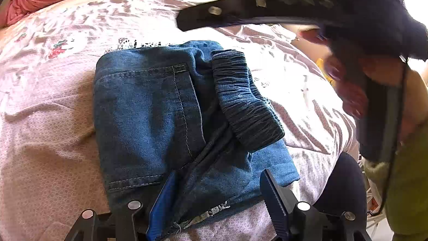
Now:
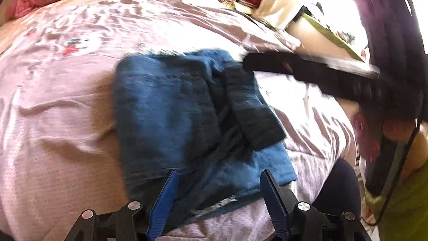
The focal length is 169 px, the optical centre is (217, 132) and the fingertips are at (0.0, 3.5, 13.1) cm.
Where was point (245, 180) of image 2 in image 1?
[237, 185]
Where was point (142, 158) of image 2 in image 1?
[123, 165]
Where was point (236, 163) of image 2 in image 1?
[225, 166]
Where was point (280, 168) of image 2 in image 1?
[280, 168]
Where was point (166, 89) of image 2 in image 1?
[147, 86]
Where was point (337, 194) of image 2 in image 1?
[340, 193]
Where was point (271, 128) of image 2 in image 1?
[266, 124]
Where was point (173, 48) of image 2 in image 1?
[158, 41]
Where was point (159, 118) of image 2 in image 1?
[140, 118]
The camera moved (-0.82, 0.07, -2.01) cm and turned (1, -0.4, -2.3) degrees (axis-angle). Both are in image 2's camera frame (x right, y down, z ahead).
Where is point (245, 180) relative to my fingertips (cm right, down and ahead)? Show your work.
Same point in image 1: (237, 185)
Lens distortion: small
With the camera's turn undone = (237, 185) rotated by (-1, 0.4, 2.3) degrees = (236, 189)
Disparity in x = 236 − 245 = -9 px, too small to triangulate
Depth by eye ≈ 14.1 cm
Right of the camera ≈ 2.4 cm
Down from the camera ≈ 4.2 cm
Offset = (right, down, depth) − fingertips = (2.4, 4.2, 14.1) − (0.0, 3.5, 13.1) = (2.4, 0.7, 1.0) cm
If I closed now, would that point be between the fingertips? maybe
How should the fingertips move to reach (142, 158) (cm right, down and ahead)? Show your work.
Same point in image 1: (123, 165)
Lens distortion: too large to triangulate
Depth by eye ≈ 11.8 cm
Right of the camera ≈ -5.7 cm
Down from the camera ≈ 2.1 cm
Offset = (right, down, depth) − fingertips = (-5.7, 2.1, 11.8) − (0.0, 3.5, 13.1) = (-5.7, -1.4, -1.3) cm
If I closed now, would that point be between the fingertips? no
